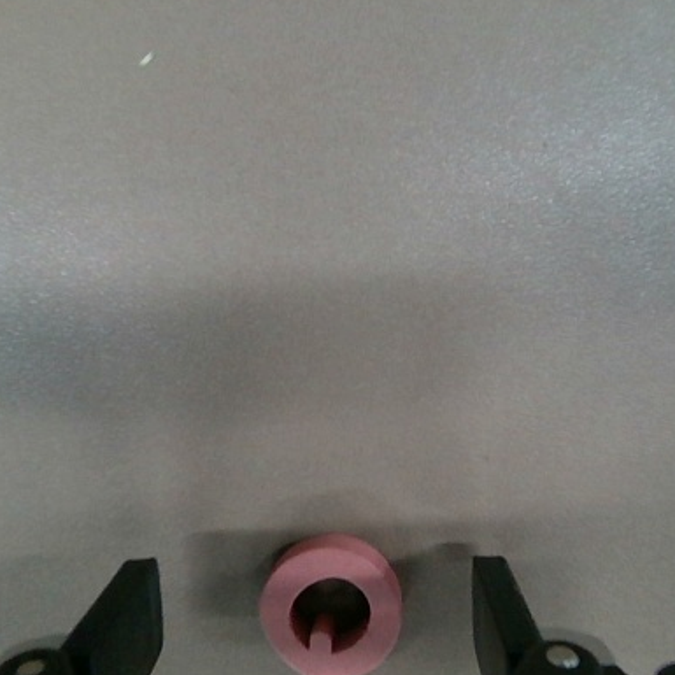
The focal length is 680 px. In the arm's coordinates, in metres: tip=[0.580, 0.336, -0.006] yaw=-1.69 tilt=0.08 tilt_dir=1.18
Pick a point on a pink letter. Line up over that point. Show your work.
Pink letter: at (330, 618)
Spot straight below the gripper: (315, 581)
Offset right in the picture: about 0.004 m
Offset up in the picture: about -0.009 m
Picture right, in the arm's axes = (cos(yaw), sin(yaw)) = (cos(-1.69), sin(-1.69)) = (-0.119, -0.993)
Picture up, in the arm's axes = (-sin(yaw), cos(yaw)) = (0.993, -0.119)
Move = offset right * picture right + offset up * picture up = 0.004 * (-0.119, -0.993) + (-0.009) * (0.993, -0.119) = (-0.009, -0.003) m
New position = tip + move = (0.580, 0.336) + (-0.009, -0.003) = (0.571, 0.333) m
Distance to move = sqrt((-0.009)^2 + (-0.003)^2) = 0.009 m
Already lined up (within 0.02 m)? 0.009 < 0.02, so yes
